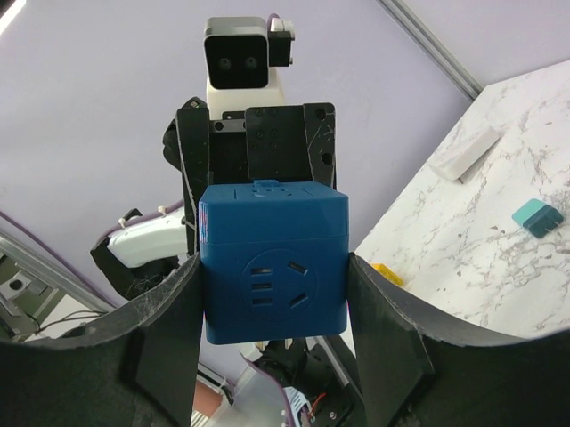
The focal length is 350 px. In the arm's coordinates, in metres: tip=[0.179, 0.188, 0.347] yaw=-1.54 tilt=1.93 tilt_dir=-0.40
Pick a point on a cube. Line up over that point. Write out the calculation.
Cube: at (272, 258)
Where the gripper would land: (279, 262)
Error right in the picture ≈ 0.006 m, after correcting for the viewing angle (in raw pixels, the point is left of the landing spot)
Error up in the picture ≈ -0.015 m
Picture right, in the arm's axes = (cos(yaw), sin(yaw)) = (cos(-1.54), sin(-1.54)) = (0.031, -1.000)
Picture up, in the arm's axes = (-sin(yaw), cos(yaw)) = (1.000, 0.031)
Move = error right × picture right + error up × picture up = 0.006 × (0.031, -1.000) + (-0.015) × (1.000, 0.031) = (-0.015, -0.006) m
Target = tip + move = (0.179, 0.188) + (-0.015, -0.006) = (0.164, 0.182) m
Length of the move = √((-0.015)² + (-0.006)²) = 0.016 m
Lined up to begin with (within 0.02 m)? 0.016 < 0.02, so yes
